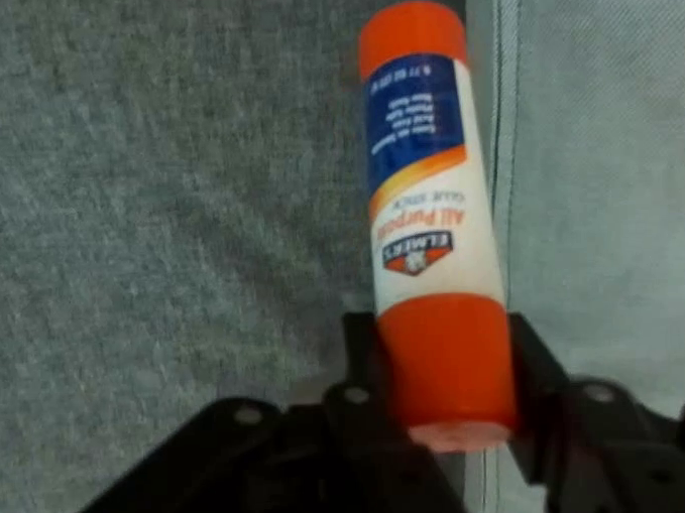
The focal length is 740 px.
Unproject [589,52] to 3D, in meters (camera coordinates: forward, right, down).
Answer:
(0.255, 0.082, -0.068)

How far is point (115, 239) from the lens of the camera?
438mm

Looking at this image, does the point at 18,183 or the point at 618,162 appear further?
the point at 18,183

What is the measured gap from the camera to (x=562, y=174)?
28.5 cm

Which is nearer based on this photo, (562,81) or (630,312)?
(562,81)

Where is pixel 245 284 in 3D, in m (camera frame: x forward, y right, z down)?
(0.477, -0.063, 0.019)

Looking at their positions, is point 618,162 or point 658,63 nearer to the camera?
point 658,63

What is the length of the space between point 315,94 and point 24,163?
0.531 feet

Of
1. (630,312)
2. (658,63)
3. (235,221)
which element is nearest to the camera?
(658,63)

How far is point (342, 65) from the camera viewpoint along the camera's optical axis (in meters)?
0.379

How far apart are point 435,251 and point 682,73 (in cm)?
13.6

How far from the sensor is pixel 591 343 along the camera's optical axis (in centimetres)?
31.6

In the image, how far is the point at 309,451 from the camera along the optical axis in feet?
0.387

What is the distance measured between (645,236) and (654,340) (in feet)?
0.165

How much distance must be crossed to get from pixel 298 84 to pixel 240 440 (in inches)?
11.71

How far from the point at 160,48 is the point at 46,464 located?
0.330 m

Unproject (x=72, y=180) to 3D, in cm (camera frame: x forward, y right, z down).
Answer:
(40.6, -15.1, -4.2)

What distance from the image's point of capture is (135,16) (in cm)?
34.4

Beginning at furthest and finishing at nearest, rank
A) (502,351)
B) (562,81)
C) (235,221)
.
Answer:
(235,221), (562,81), (502,351)

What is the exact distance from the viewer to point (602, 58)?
0.252m

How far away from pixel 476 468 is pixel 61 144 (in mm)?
302

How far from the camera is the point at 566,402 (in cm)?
12.7

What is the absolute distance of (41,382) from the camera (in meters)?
0.489
